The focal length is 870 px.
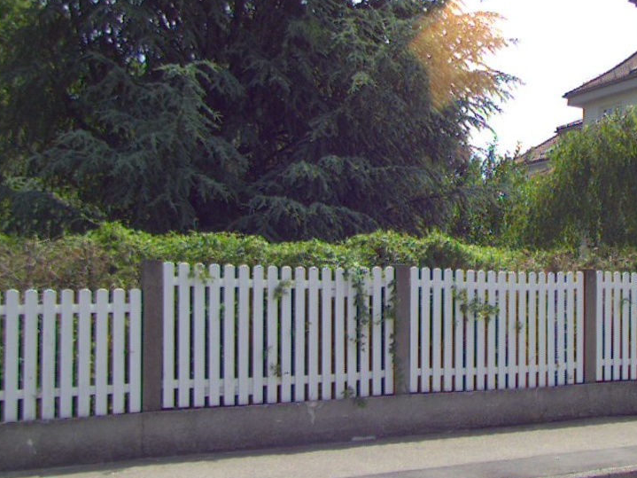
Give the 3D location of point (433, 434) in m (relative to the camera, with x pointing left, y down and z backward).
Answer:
(-1.09, 1.77, -8.07)

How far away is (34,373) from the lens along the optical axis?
798 centimetres

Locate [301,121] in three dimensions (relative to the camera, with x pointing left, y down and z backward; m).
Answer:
(0.24, -1.88, -14.90)

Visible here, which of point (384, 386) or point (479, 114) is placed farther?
point (479, 114)

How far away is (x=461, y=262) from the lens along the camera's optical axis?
33.6ft

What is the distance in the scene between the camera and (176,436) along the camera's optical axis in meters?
7.51

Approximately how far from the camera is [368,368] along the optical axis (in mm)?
8461

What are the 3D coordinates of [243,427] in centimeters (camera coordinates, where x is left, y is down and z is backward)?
(66, 161, -781)

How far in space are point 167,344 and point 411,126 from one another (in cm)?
623

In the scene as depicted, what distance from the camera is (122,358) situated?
7.48 meters

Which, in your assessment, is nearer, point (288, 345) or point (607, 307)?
point (288, 345)

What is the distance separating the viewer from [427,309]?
8756mm

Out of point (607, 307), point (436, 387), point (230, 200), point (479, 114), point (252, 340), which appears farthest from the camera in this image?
point (479, 114)

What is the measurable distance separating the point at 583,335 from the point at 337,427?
320cm

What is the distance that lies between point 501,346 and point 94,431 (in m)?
4.32

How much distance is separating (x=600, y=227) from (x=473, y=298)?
439 cm

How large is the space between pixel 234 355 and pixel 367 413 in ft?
4.72

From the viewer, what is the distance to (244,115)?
15.1m

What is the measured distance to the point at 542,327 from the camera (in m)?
9.36

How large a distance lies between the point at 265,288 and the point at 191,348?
84 cm

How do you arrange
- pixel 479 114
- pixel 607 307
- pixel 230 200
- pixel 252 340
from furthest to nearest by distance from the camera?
pixel 479 114 → pixel 230 200 → pixel 607 307 → pixel 252 340

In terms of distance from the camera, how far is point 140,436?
24.5 ft

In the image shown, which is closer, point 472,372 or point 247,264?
point 247,264
